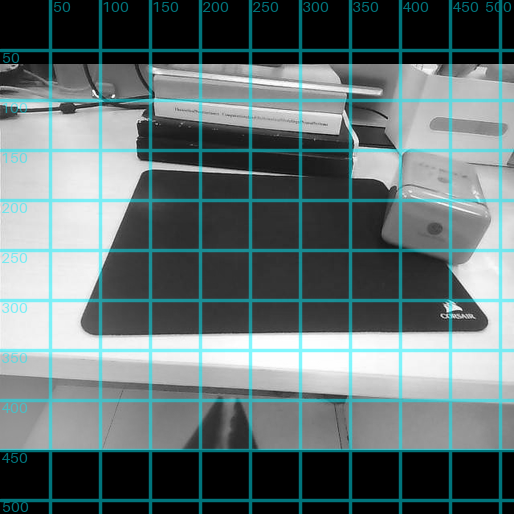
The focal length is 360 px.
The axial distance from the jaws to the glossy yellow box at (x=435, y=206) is 25.0 centimetres.
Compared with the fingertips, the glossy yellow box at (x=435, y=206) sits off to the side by 16.2 centimetres to the right.
